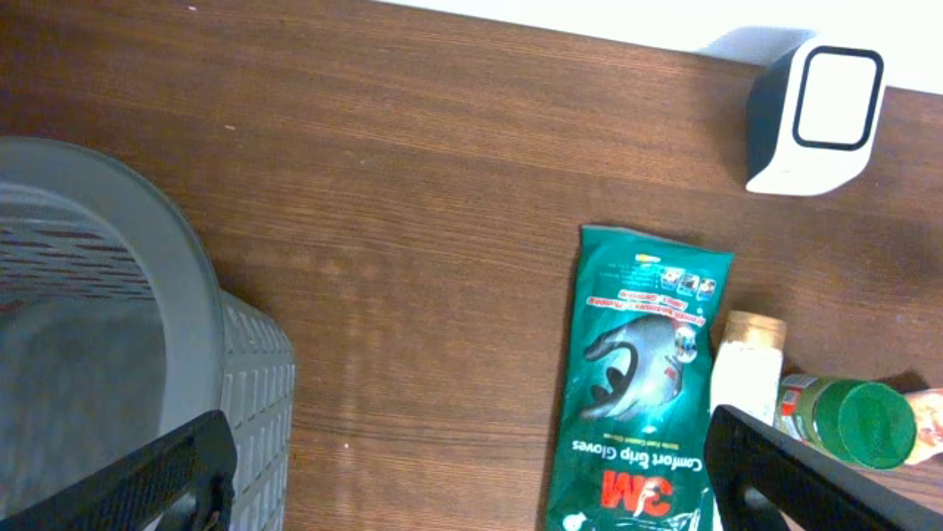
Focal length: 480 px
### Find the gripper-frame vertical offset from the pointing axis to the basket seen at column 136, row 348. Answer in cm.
down 16.4

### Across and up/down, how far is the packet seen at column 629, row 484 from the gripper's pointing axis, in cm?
right 13.3; down 27.1

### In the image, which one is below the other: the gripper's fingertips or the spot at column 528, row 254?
the gripper's fingertips

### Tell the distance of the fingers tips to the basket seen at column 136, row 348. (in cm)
41.3

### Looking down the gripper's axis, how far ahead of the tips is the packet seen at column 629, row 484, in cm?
21.1

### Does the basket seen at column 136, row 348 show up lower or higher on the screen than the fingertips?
higher

